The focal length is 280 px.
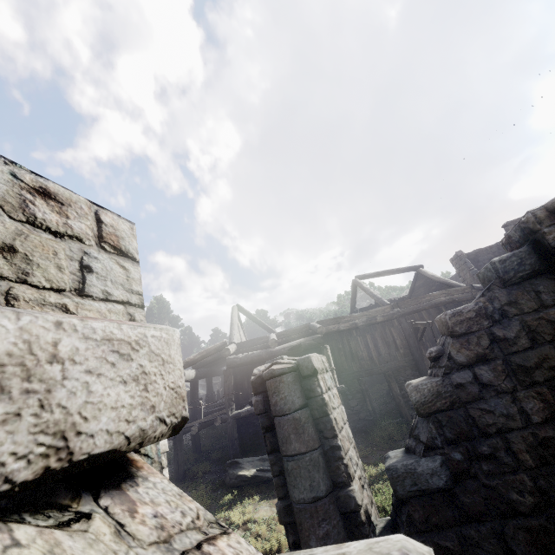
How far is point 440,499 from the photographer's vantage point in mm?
4039

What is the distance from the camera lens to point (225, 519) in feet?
26.9

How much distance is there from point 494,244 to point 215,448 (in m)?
28.9

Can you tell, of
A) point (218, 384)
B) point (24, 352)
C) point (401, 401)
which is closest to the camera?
point (24, 352)

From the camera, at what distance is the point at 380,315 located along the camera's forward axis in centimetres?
1527

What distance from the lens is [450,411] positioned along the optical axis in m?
4.27

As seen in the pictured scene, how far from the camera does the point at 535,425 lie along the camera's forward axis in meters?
3.89

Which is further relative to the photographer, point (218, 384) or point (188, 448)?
point (218, 384)

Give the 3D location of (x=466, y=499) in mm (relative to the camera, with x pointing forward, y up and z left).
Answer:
(3943, -3161, -2693)

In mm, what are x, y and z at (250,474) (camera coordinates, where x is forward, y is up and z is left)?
(9688, -6887, 954)

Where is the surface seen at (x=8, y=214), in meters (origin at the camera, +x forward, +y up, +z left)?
(1.27, 0.29, 1.23)

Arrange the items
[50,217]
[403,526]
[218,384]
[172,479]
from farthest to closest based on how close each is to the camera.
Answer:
[218,384]
[172,479]
[403,526]
[50,217]

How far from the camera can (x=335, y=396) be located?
5477mm

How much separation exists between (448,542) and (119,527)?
205 inches

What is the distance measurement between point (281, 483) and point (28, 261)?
16.5 feet

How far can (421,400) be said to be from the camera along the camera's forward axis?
4.42 metres

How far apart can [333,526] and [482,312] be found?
395 cm

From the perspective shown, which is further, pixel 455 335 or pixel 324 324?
pixel 324 324

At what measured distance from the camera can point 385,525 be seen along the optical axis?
459 cm

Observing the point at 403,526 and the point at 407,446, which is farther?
the point at 407,446

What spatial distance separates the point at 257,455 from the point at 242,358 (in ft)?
13.8

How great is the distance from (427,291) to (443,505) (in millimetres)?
18171

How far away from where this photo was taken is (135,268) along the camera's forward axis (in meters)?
1.87
